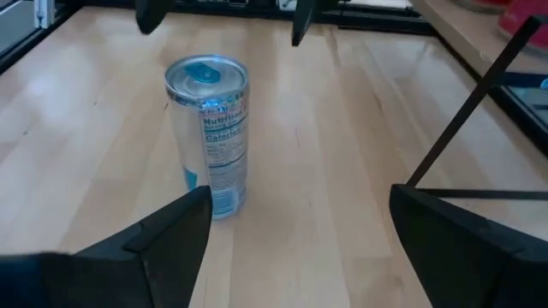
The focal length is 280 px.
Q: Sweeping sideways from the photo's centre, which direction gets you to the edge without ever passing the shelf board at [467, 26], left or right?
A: left
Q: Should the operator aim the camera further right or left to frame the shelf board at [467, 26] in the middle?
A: right
